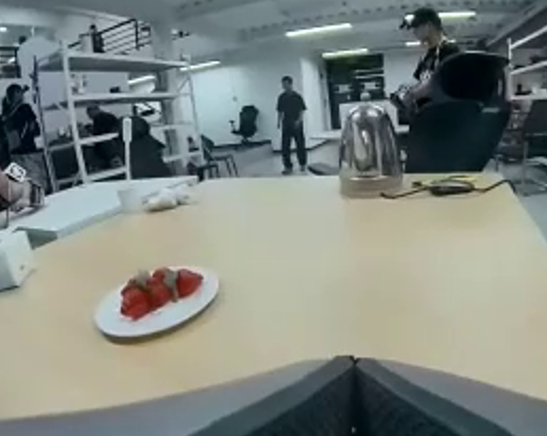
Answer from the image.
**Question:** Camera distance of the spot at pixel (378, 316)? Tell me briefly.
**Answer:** Maybe 29 cm.

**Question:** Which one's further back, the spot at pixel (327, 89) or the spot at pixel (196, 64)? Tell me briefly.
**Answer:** Looks like the spot at pixel (196, 64).

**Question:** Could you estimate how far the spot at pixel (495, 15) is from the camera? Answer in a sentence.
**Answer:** Its depth is about 356 cm.

